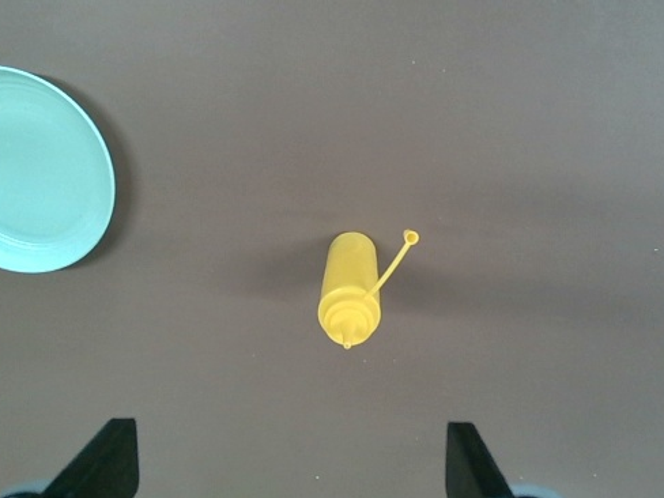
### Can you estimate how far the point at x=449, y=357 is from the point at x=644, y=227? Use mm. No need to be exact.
About 233 mm.

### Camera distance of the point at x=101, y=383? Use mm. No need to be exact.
About 602 mm.

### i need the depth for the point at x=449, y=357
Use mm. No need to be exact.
About 569 mm.

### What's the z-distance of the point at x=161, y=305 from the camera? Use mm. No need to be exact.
About 564 mm.

